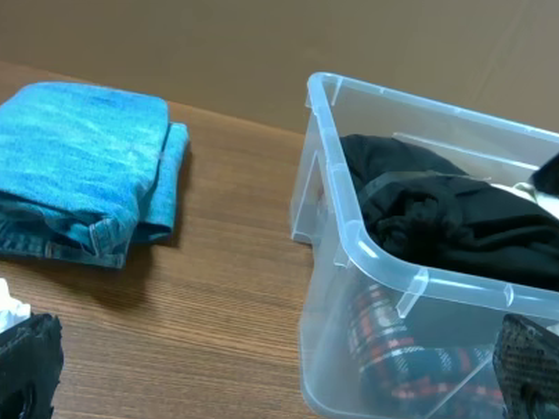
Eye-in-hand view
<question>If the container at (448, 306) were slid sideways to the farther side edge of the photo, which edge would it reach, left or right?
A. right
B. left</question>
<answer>B.</answer>
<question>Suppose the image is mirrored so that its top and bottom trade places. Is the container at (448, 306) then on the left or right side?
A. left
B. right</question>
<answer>B.</answer>
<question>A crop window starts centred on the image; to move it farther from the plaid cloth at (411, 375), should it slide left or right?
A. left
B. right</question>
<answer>A.</answer>
